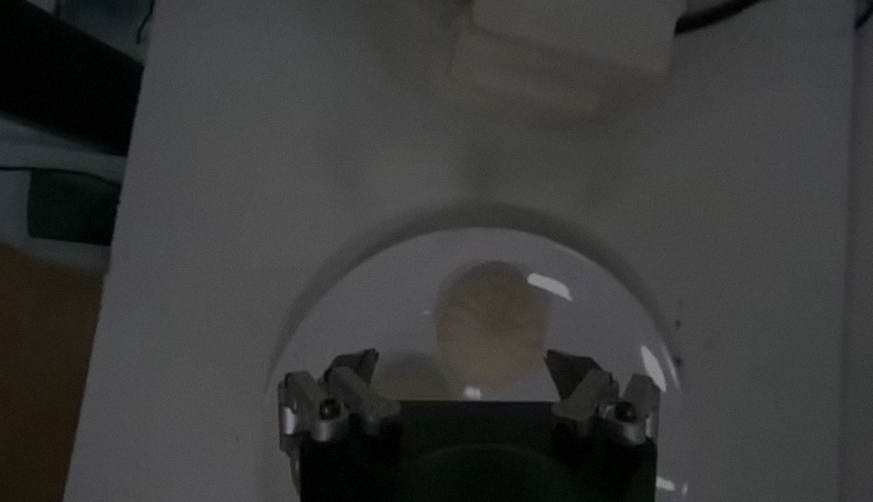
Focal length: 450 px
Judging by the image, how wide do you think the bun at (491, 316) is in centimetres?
8.7 centimetres or so.
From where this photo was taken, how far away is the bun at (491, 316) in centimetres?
33.7 centimetres or so.
